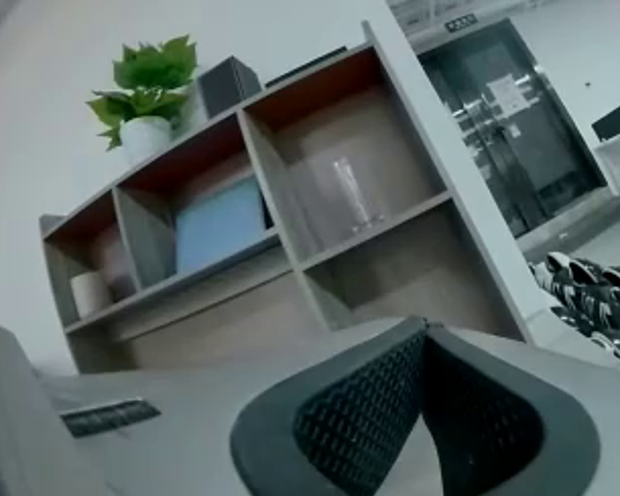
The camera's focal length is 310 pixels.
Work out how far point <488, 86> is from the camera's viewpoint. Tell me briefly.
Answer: The camera is separated from point <488, 86> by 253.4 cm.
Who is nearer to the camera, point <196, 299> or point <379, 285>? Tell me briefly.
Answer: Comparing point <196, 299> and point <379, 285>, the smaller distance from the camera belongs to point <379, 285>.
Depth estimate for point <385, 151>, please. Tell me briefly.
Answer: The camera sees point <385, 151> at a depth of 53.6 cm.
